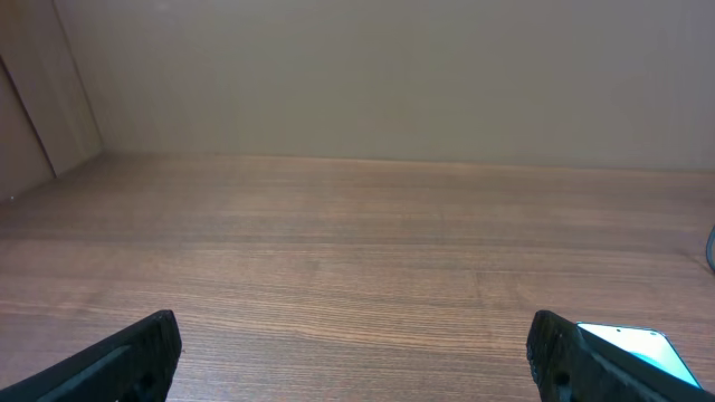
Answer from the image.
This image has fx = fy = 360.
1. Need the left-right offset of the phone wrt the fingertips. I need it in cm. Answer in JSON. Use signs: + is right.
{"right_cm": 23.1}
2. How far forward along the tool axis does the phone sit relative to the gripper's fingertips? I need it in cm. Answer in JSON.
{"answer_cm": 14.2}
